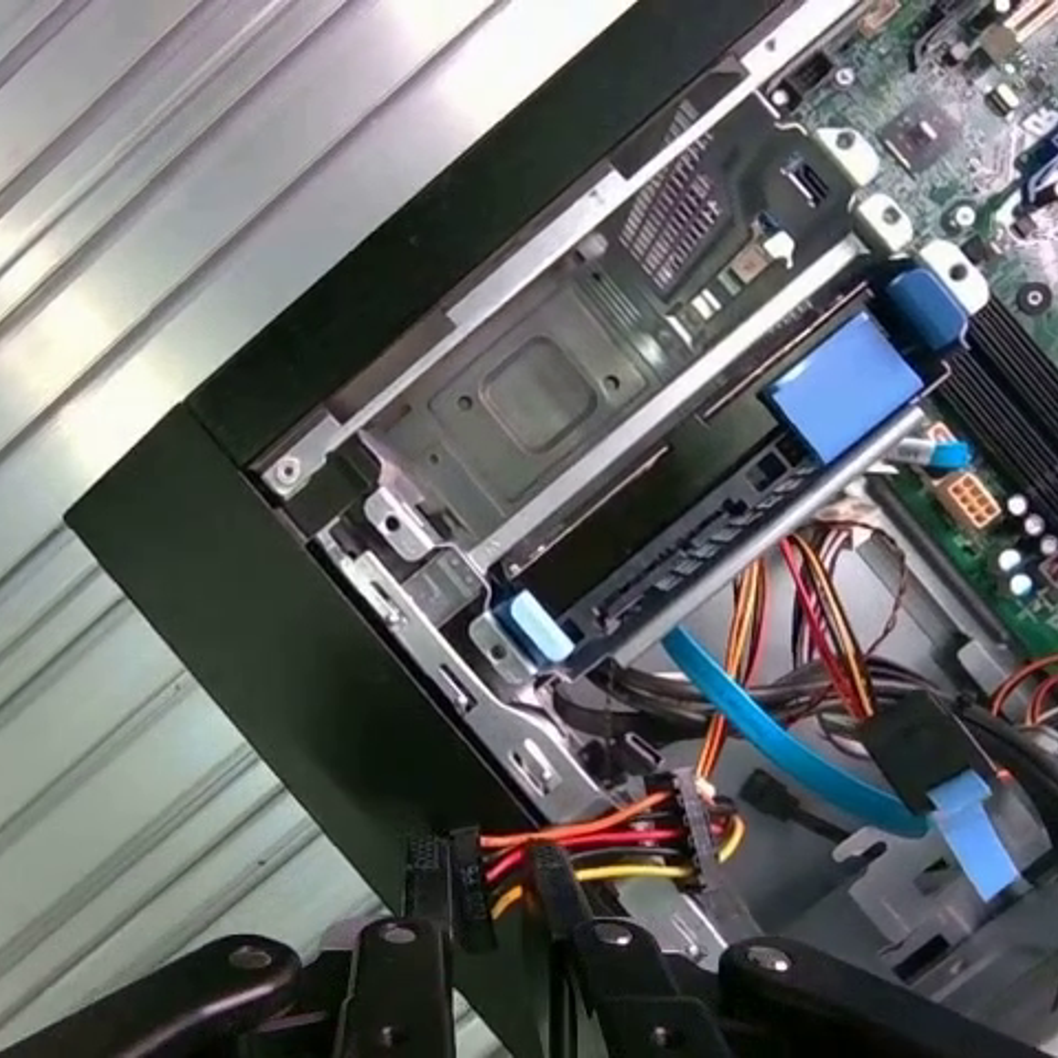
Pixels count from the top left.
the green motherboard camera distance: 31.3 centimeters
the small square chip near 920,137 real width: 2.3 centimeters
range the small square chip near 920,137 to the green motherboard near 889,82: 2.3 centimeters
